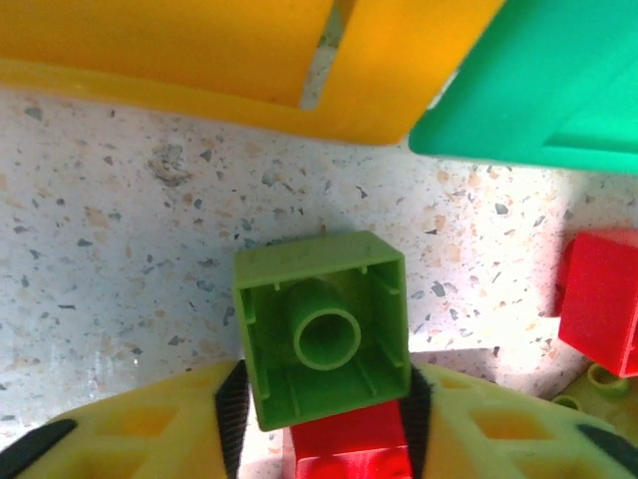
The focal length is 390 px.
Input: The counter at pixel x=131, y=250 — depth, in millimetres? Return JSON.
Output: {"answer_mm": 84}
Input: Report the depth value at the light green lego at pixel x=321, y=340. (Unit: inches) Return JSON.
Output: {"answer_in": 3}
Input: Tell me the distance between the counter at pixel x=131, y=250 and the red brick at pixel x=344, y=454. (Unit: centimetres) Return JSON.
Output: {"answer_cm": 7}
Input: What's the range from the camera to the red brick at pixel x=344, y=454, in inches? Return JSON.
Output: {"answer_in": 3}
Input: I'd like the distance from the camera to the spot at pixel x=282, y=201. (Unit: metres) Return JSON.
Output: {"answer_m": 0.09}
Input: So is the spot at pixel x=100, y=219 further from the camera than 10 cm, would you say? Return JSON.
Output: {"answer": false}
